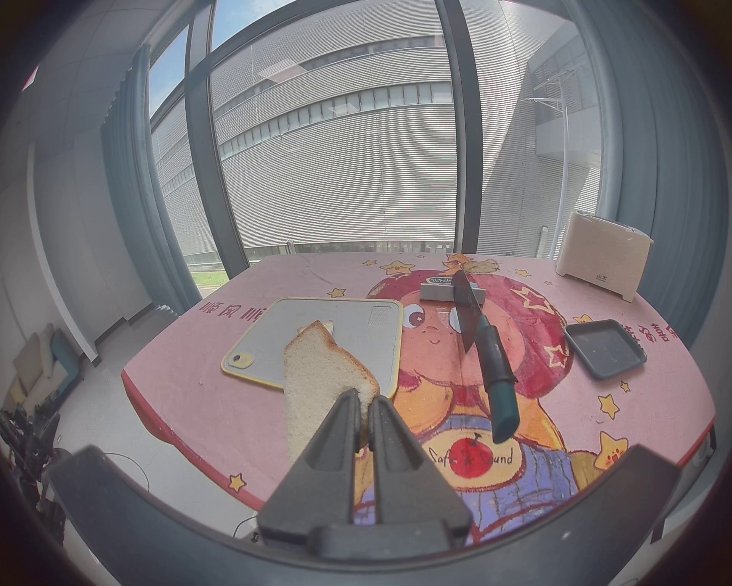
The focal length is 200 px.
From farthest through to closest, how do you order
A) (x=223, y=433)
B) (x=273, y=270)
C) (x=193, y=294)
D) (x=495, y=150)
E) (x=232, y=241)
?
1. (x=193, y=294)
2. (x=232, y=241)
3. (x=495, y=150)
4. (x=273, y=270)
5. (x=223, y=433)

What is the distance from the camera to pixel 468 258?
0.496 metres

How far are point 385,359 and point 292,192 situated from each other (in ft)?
3.534

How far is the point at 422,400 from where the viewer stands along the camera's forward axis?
0.629 ft

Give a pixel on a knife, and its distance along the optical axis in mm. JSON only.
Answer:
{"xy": [484, 347], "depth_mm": 168}

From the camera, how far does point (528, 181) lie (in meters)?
0.636

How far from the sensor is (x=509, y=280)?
0.375m

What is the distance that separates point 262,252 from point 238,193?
17.05 inches

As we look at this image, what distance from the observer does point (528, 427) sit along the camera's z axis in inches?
5.45

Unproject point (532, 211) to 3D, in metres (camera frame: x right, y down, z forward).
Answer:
(0.758, -0.370, 0.693)

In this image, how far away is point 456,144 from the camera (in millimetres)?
675

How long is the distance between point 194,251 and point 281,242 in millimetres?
1090

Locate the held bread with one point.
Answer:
(319, 377)

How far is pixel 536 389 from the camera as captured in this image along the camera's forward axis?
0.557 feet

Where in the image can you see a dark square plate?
(606, 347)

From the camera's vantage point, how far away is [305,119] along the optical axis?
0.761 m

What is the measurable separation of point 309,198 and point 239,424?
3.480 ft

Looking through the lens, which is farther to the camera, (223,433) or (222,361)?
(222,361)

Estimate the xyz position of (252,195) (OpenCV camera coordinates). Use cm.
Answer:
(-70.6, -61.1, 106.3)

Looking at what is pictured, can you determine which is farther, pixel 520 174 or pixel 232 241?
pixel 232 241
